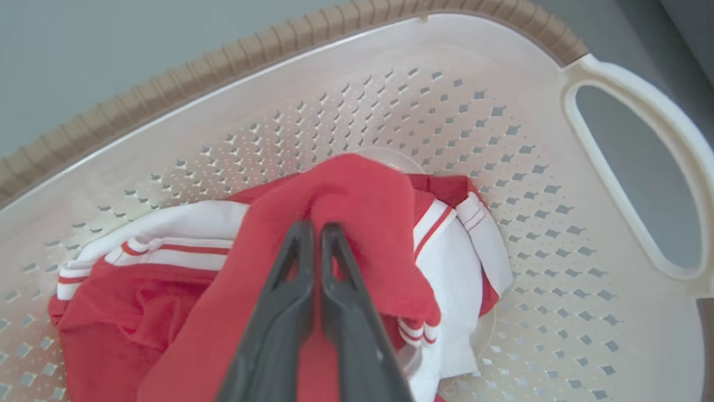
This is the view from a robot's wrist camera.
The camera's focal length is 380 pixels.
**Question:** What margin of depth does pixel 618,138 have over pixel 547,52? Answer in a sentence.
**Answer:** Pixel 618,138 sits 20.3cm further back.

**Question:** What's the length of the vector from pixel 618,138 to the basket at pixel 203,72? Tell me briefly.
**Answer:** approx 39.7cm

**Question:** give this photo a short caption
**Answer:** gripper over red and white laundry

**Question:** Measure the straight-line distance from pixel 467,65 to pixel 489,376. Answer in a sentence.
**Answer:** The distance is about 18.6cm.

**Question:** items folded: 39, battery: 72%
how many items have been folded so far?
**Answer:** 39 items

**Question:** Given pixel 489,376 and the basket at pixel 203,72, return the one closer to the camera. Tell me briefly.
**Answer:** The basket at pixel 203,72, it seems.

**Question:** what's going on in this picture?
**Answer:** a dark gripper is reaching into a white laundry basket and seems to be holding a piece of red fabric above some red and white clothes.

